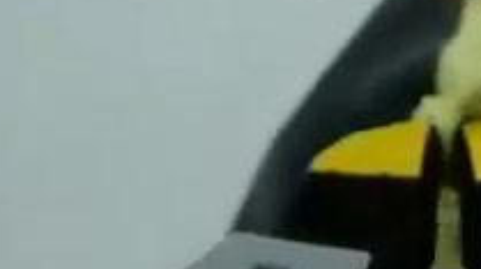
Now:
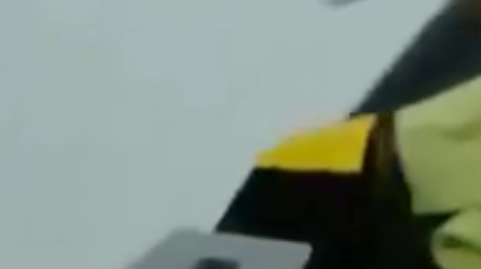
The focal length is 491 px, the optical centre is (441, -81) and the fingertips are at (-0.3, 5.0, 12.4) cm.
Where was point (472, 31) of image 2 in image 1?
[414, 11]
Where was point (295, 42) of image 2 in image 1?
[271, 28]
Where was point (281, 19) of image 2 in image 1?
[260, 9]
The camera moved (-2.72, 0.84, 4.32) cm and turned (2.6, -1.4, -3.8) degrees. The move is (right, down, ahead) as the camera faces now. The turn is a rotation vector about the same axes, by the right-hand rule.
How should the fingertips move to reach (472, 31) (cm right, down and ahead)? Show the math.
Same point in image 1: (414, 11)
Lens distortion: small
Corrected for the turn = (414, 11) rotated by (-2.6, 1.4, 3.8) degrees = (419, 33)
Disparity in x = 419 − 472 = -53 px
Pixels from centre = 419 − 441 = -22 px
Depth = (focal length × move right − pixels from centre × move ahead) / disparity = (491 × (-2.72) − (-22) × 4.32) / (-53) = (-1335.52 − (-95.04)) / (-53) = -1240.48 / (-53) = 23.4 cm
Right of the camera = (x − centre x) × depth / focal length = (472 − 441) × 23.4 / 491 = 1.5 cm
Down from the camera = (y − centre y) × depth / focal length = (31 − (-81)) × 23.4 / 491 = 5.3 cm
Offset = (right, down, depth) − fingertips = (1.5, 5.3, 23.4) − (-0.3, 5.0, 12.4) = (1.8, 0.3, 11.0) cm
If I closed now, would that point be between the fingertips? no
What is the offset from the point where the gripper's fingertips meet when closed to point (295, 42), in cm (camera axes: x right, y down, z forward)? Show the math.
Same point in image 1: (271, 28)
Lens distortion: too large to triangulate
Depth by eye ≈ 25.4 cm
Right of the camera ≈ -8.0 cm
Down from the camera ≈ 6.7 cm
Offset = (right, down, depth) − fingertips = (-8.0, 6.7, 25.4) − (-0.3, 5.0, 12.4) = (-7.7, 1.7, 13.0) cm
If I closed now, would that point be between the fingertips? no
